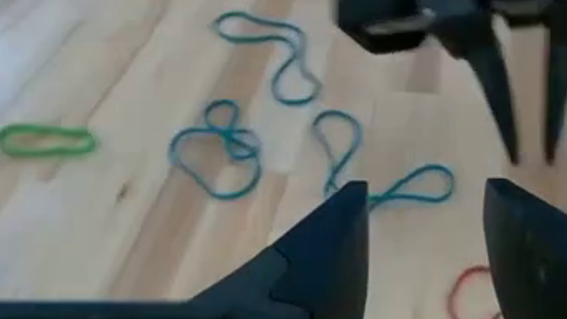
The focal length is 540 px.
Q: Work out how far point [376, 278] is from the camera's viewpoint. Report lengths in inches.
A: 11.5 inches
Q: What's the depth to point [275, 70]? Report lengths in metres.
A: 0.415 metres
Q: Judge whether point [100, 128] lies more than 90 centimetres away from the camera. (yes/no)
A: no
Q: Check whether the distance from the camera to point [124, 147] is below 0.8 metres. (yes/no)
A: yes
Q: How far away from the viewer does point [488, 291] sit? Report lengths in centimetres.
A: 27.4 centimetres
